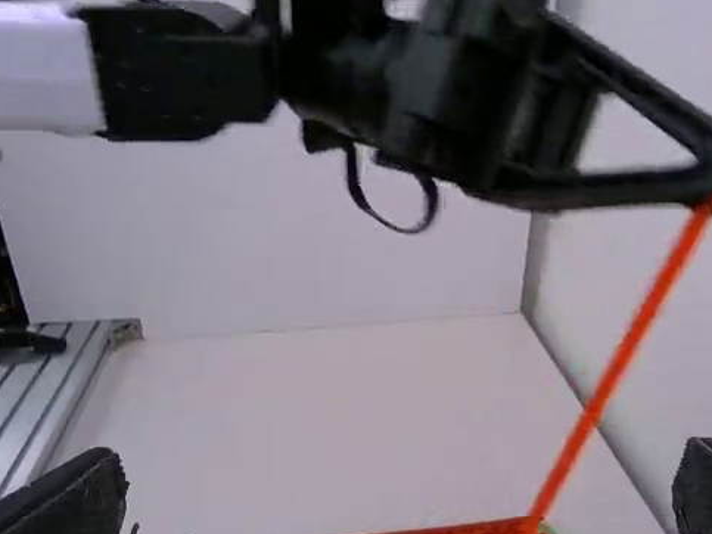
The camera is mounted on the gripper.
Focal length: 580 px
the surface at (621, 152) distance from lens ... 68.2 cm
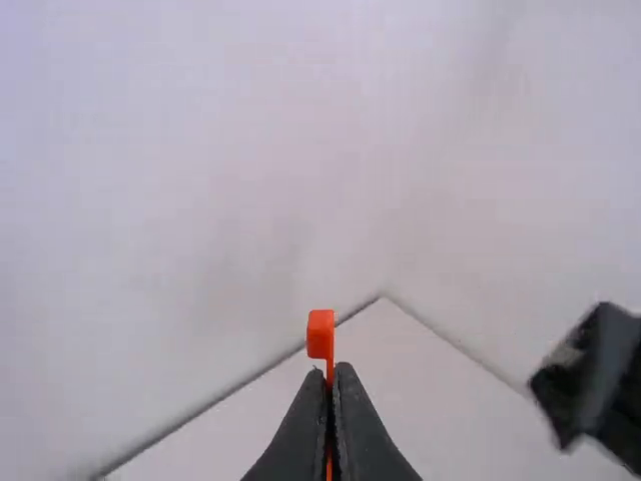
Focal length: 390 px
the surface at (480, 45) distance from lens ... 74.4 cm
